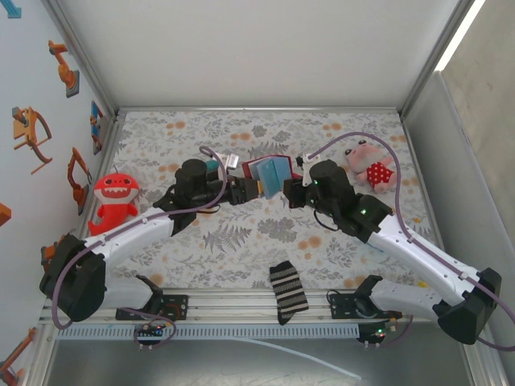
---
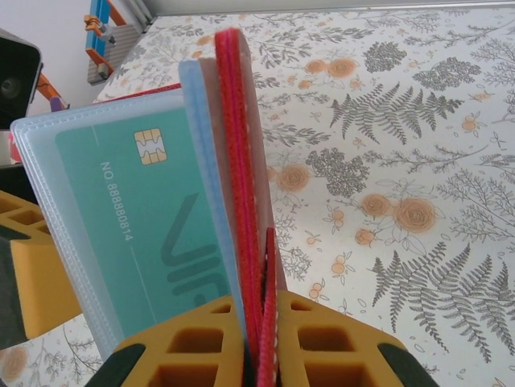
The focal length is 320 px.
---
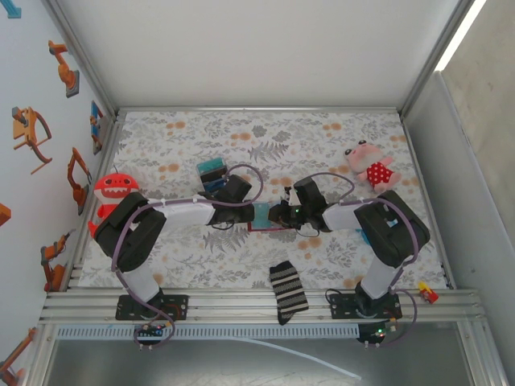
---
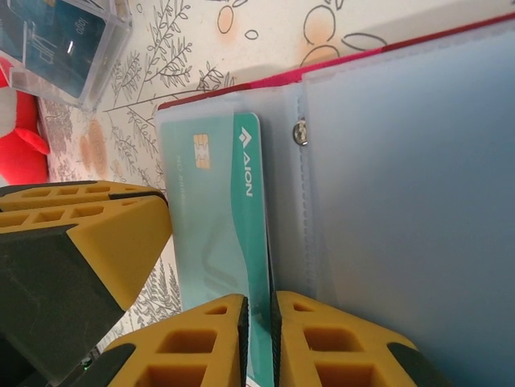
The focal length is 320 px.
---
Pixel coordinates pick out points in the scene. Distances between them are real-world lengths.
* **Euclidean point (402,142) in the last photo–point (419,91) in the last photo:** 1 cm
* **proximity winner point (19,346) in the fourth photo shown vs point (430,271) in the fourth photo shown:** point (430,271) in the fourth photo shown
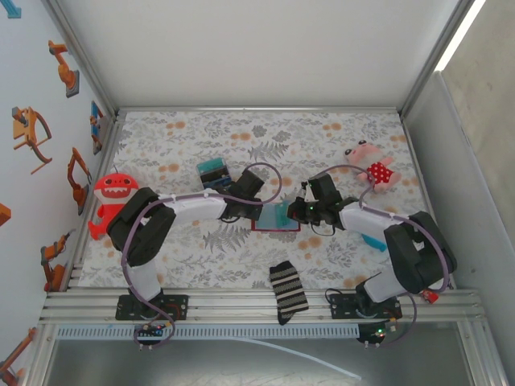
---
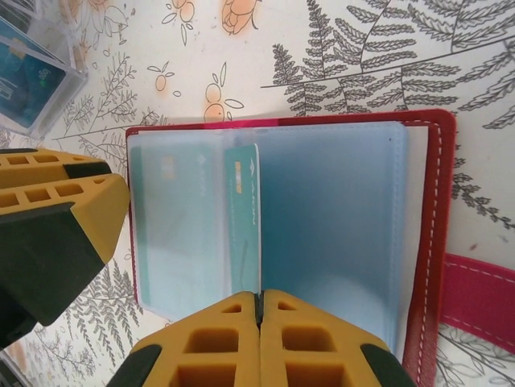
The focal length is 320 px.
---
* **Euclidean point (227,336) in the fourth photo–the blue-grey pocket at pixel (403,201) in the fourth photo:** 5 cm
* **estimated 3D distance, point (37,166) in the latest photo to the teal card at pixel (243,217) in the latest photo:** 11 cm
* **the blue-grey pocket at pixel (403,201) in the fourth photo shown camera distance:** 7 cm
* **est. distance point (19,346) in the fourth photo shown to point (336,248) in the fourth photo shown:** 10 cm
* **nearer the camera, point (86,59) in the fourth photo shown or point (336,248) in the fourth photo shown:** point (336,248) in the fourth photo shown
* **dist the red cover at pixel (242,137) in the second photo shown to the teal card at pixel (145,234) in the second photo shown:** 7 cm
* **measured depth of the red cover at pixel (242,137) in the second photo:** 6 cm
